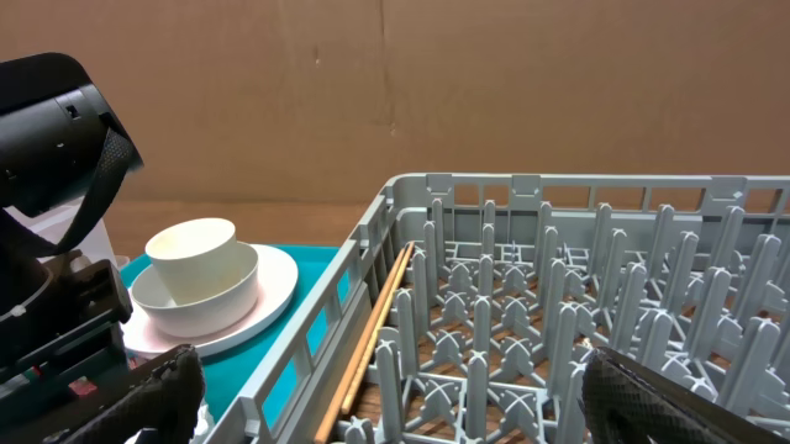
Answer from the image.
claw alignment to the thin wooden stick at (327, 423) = Left by 4.2 centimeters, then down by 15.6 centimeters
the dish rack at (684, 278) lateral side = Right
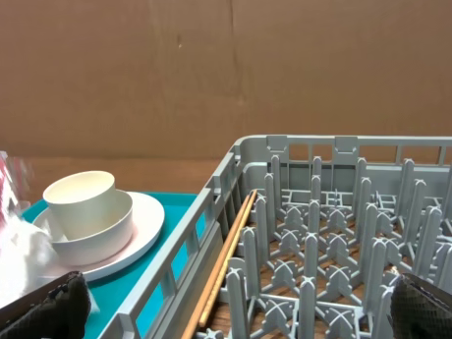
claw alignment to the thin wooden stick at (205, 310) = Left by 3.0 centimeters, then down by 15.8 centimeters
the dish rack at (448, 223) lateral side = Right
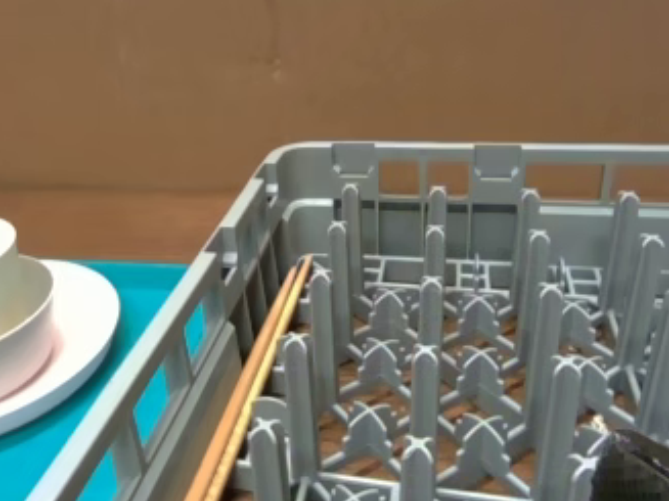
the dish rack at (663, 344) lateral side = Right
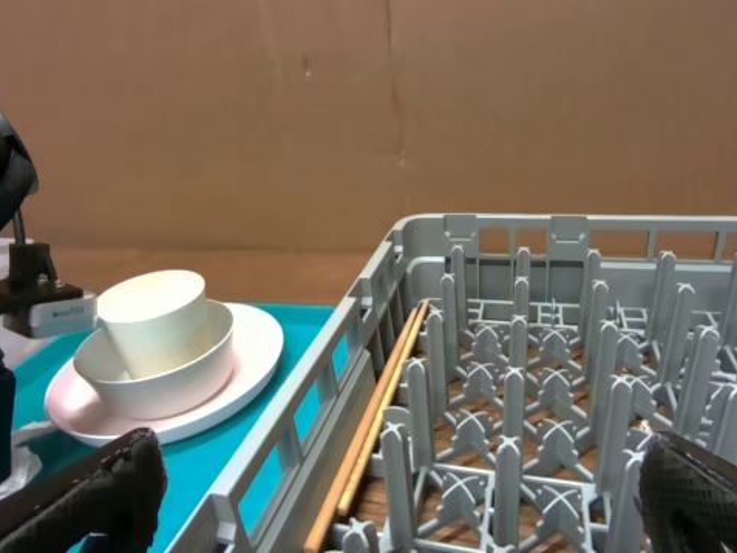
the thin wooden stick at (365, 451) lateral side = Left
